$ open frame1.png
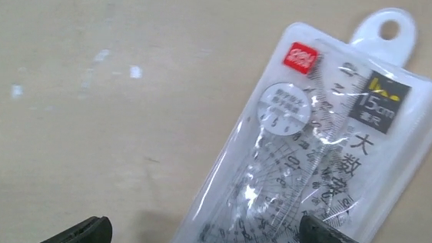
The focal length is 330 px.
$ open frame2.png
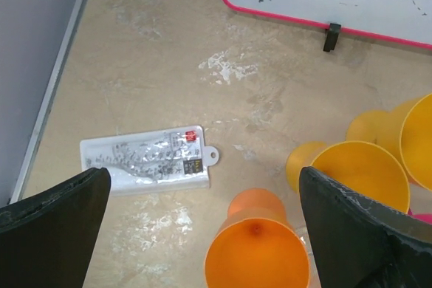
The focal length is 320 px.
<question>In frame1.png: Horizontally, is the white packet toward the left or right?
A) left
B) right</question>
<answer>B) right</answer>
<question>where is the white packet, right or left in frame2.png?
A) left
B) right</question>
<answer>A) left</answer>
